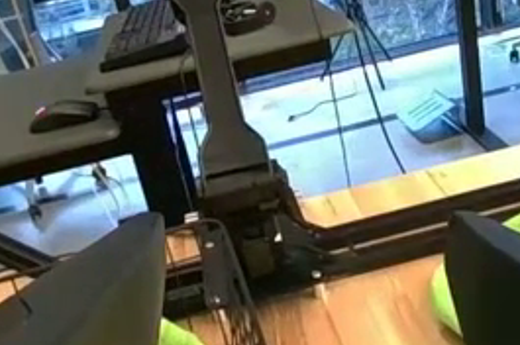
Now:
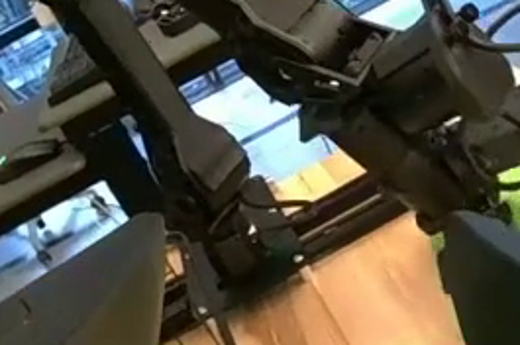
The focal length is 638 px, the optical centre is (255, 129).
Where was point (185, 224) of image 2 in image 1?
[218, 216]
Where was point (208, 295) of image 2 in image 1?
[225, 286]
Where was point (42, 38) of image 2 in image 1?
[78, 0]
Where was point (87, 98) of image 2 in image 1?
[138, 73]
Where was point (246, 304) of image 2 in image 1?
[256, 304]
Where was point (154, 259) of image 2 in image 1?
on the gripper
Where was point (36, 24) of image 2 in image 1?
out of view
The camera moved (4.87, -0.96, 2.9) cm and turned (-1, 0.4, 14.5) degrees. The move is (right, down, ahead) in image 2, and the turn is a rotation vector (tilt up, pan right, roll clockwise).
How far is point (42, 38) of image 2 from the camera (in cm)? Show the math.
Same point in image 1: (78, 0)
Lens distortion: small
Without the rotation = (78, 0) rotated by (1, -0.4, -14.5) degrees = (44, 38)
Shift in x = 44 - 42 = 2 px, too small to triangulate
Estimated depth ≈ 340.8 cm
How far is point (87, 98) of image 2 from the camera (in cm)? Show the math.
Same point in image 1: (138, 73)
Lens distortion: small
Without the rotation = (138, 73) rotated by (1, -0.4, -14.5) degrees = (122, 94)
Shift in x = 122 - 87 = 35 px
Pixels from centre = 122 - 255 = -133 px
Depth = (focal length · move right - pixels from centre · move ahead) / shift = (638 · 4.87 - (-133) · 2.9) / 35 = (3107.06 - (-385.7)) / 35 = 3492.76 / 35 = 99.8 cm
